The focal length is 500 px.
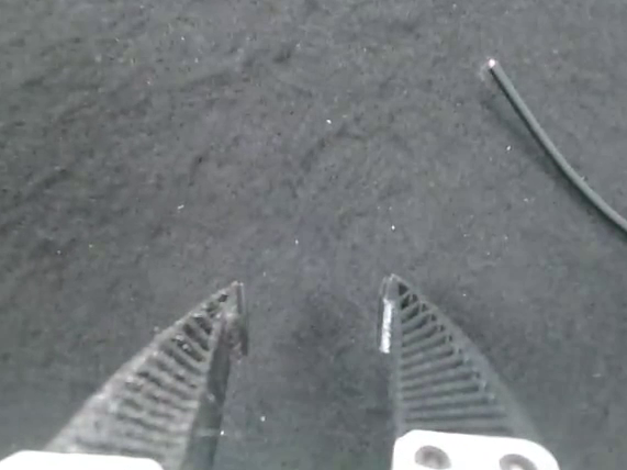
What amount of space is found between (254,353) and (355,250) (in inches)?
1.71

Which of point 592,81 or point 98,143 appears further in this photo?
point 592,81

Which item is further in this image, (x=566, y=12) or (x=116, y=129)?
(x=566, y=12)

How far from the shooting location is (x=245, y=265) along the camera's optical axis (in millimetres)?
150

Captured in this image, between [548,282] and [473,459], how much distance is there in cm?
9.8

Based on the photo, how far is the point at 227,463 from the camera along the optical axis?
0.458ft

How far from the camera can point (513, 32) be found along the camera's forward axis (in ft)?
0.573

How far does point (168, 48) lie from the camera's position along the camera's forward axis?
16.1cm

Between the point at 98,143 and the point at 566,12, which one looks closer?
the point at 98,143

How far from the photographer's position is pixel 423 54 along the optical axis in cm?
17.0

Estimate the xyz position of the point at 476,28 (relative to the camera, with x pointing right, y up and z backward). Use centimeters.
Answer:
(5.5, 7.1, -17.4)

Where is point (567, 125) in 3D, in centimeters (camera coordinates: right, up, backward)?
(8.4, 3.6, -17.0)

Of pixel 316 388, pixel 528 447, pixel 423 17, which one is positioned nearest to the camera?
pixel 528 447

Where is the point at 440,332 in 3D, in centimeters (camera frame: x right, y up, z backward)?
(2.8, -2.2, -11.2)

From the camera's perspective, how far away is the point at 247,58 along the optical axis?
16.3 cm

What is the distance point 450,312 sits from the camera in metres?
0.154

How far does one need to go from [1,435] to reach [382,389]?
10.8cm

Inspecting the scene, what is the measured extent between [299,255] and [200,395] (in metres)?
0.067

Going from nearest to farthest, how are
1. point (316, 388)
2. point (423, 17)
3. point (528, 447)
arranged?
point (528, 447) < point (316, 388) < point (423, 17)

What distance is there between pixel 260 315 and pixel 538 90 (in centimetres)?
11.9

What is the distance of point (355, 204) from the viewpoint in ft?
0.517

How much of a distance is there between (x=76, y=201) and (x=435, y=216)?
111mm

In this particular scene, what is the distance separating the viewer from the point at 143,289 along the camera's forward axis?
146 millimetres
